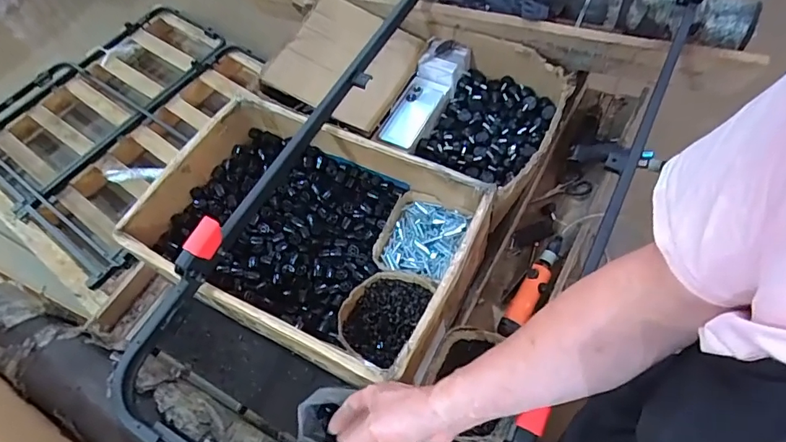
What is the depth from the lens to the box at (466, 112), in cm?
92.7
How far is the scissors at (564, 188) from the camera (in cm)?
97.4
